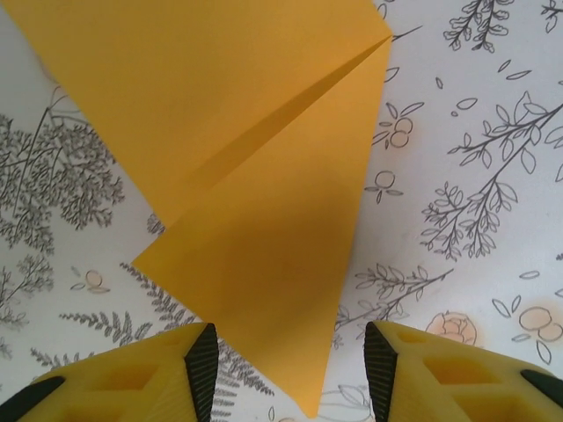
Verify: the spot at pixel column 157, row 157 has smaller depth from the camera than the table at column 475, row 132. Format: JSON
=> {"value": false}
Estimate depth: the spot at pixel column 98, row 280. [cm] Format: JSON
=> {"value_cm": 13.9}
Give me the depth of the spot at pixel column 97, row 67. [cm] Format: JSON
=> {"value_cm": 11.7}
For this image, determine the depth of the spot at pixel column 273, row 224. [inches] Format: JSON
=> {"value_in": 4.4}
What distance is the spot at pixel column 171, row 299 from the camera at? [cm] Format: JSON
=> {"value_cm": 13.4}
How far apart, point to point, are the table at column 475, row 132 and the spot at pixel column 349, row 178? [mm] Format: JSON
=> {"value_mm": 38}
